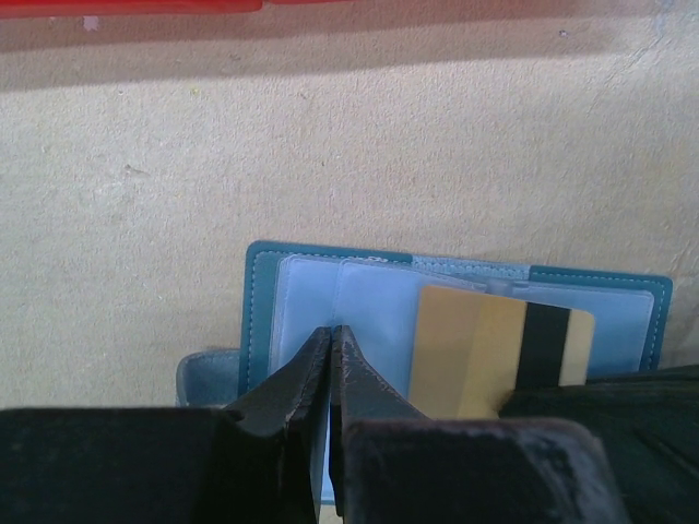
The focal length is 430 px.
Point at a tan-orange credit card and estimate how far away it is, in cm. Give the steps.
Pixel: (484, 346)
Opposite edges: (414, 349), (586, 373)
Size in the image = sqrt((586 - 414)^2 + (373 - 349)^2) = 174 px
Actual size: about 5.9 cm
Distance = focal length * actual size / size in the image = 430 * 5.9 / 174 = 14.6 cm
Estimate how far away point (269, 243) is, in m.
0.149
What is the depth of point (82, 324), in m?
0.151
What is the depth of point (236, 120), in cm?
14.0
